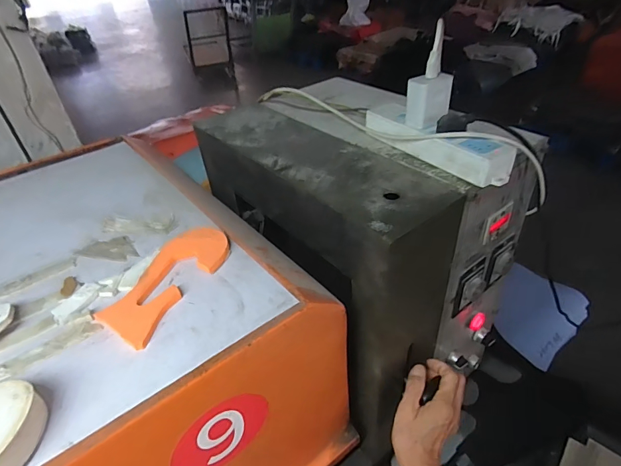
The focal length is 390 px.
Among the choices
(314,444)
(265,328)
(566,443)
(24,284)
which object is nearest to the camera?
(265,328)

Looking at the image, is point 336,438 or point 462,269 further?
point 336,438

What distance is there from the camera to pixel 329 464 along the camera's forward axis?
0.541m

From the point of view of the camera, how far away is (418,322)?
19.08 inches

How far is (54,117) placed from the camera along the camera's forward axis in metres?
1.176

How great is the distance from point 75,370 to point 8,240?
27.2 cm

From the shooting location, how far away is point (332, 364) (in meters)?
0.453

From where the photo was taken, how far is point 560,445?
90.8 cm

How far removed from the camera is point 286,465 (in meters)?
0.489

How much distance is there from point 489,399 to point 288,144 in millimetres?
962

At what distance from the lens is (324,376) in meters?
0.454

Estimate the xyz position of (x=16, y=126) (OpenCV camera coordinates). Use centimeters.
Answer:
(-81.8, -29.7, 114.9)

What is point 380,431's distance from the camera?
1.802 feet

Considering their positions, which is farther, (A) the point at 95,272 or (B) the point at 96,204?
(B) the point at 96,204

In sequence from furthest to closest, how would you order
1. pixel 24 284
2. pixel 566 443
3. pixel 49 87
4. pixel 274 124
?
pixel 49 87
pixel 566 443
pixel 274 124
pixel 24 284

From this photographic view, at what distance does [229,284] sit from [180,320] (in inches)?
2.35

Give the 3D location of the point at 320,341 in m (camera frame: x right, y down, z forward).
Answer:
(0.011, 0.113, 0.409)

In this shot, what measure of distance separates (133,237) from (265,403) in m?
0.259

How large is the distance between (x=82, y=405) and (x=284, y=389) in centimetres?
18.1

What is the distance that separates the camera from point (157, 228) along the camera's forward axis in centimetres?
50.3

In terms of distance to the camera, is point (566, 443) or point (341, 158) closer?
point (341, 158)

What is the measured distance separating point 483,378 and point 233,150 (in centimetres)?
99.7

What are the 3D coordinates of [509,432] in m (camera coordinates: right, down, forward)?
(0.523, 0.524, 0.996)
